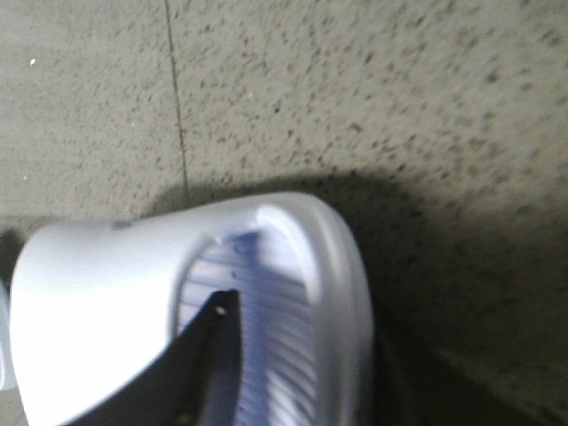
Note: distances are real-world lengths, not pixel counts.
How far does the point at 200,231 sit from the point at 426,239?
0.197 feet

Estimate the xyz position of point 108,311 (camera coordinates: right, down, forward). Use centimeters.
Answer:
(-4.8, 3.0, 12.1)

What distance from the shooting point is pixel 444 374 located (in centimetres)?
7.3

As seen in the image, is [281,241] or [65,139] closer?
[281,241]

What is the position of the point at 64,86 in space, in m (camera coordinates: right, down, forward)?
(-0.137, -0.073, 0.277)

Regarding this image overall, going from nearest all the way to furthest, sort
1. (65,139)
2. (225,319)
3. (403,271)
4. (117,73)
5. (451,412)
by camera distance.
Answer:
(451,412)
(225,319)
(403,271)
(117,73)
(65,139)

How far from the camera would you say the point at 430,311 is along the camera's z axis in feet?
0.38

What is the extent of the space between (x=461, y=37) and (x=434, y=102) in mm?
16

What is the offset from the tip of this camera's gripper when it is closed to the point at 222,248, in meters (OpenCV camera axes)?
(-0.020, -0.019, 0.007)

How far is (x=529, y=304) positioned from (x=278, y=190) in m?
0.08

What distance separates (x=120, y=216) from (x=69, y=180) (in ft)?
0.22

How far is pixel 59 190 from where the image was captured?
285mm

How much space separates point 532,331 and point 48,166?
29.5 centimetres

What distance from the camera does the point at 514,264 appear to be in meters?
0.10

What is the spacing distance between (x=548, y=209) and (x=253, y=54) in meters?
0.11

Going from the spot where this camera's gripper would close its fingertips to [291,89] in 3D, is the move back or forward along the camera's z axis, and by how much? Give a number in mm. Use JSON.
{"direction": "forward", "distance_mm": 31}

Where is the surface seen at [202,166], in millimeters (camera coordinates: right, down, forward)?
(-32, -15, 181)

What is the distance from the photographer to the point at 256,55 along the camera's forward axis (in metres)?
0.16

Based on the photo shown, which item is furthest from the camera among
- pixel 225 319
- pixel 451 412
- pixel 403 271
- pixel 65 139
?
pixel 65 139

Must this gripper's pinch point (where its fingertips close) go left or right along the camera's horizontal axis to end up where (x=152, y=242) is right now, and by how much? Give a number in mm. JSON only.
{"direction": "left", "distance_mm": 39}

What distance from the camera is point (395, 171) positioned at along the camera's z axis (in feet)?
0.40

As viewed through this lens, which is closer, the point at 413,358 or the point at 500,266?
the point at 413,358

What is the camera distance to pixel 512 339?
0.10 meters

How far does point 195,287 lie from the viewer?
12.7cm

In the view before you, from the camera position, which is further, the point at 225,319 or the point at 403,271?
the point at 403,271

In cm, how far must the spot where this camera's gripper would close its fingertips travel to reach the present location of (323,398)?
2.2

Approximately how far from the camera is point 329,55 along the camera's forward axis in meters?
0.14
